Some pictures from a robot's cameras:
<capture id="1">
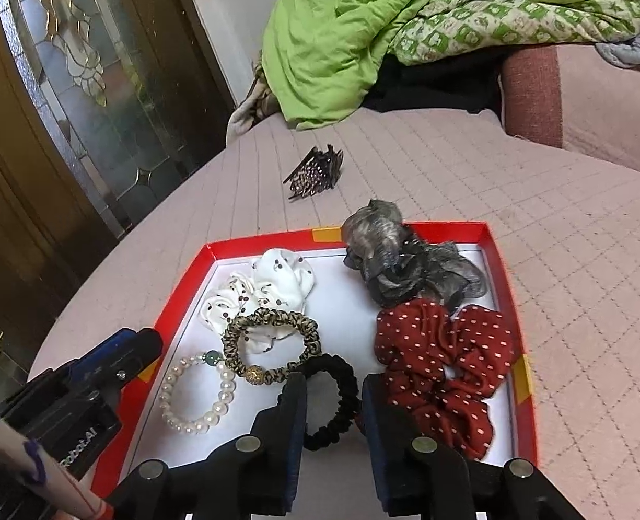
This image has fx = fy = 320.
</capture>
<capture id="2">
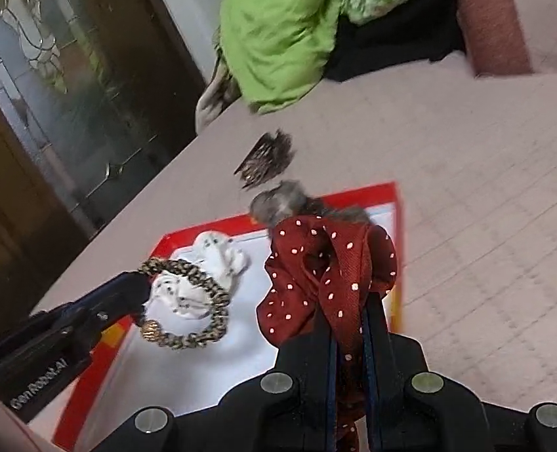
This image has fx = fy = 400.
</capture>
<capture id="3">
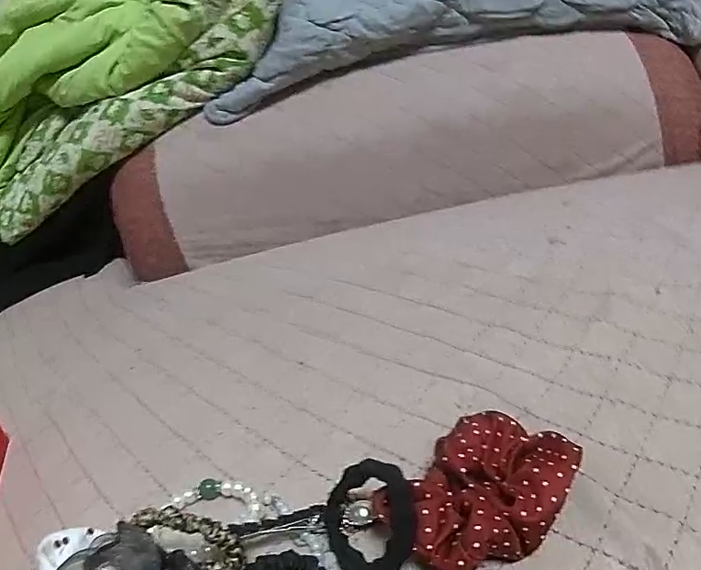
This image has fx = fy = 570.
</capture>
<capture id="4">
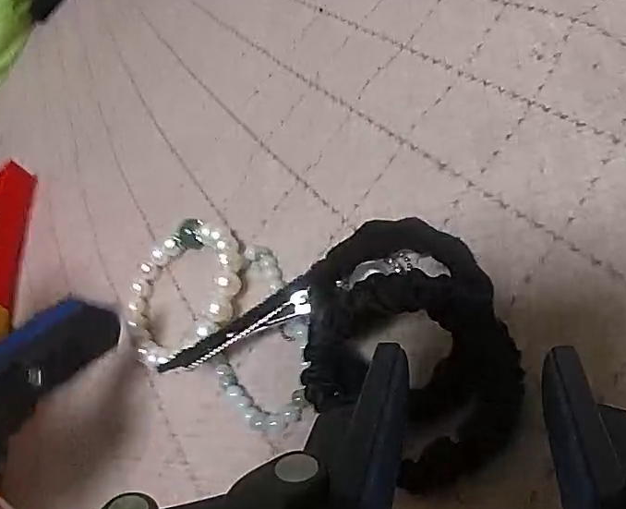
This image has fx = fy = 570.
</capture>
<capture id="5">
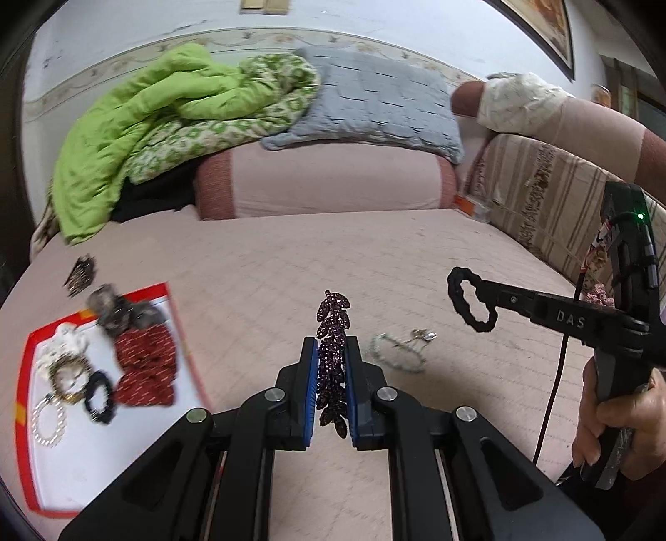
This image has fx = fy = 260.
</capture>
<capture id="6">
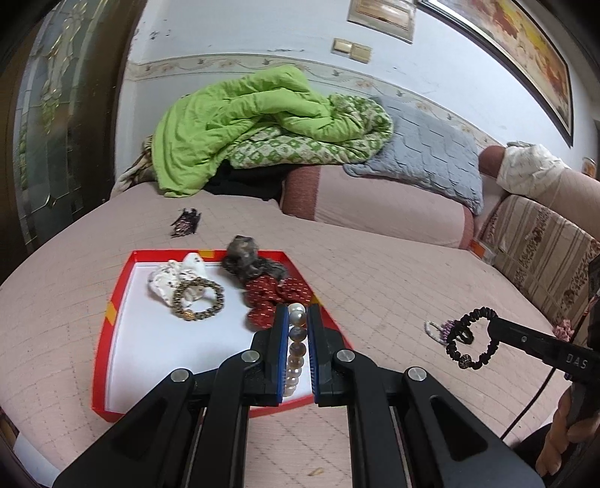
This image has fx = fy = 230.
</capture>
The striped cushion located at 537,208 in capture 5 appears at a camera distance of 544 mm.
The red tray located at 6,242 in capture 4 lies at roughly 363 mm from the camera.
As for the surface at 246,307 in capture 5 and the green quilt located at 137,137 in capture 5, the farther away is the green quilt located at 137,137 in capture 5.
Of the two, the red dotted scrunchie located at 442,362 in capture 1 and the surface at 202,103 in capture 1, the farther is the surface at 202,103 in capture 1.
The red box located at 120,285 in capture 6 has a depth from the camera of 237 mm.
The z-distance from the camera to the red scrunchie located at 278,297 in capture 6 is 287 mm.
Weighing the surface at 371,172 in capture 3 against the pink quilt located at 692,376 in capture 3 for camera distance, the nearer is the pink quilt located at 692,376 in capture 3.
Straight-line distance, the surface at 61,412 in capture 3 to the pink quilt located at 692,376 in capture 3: 489 mm.
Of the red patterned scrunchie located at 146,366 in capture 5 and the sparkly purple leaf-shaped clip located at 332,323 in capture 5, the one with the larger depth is the red patterned scrunchie.
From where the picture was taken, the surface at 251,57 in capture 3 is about 665 mm away.
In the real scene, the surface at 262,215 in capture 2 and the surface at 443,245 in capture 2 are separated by 140 mm, point to point.
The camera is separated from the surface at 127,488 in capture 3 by 331 mm.
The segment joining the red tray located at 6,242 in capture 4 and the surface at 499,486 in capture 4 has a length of 361 mm.
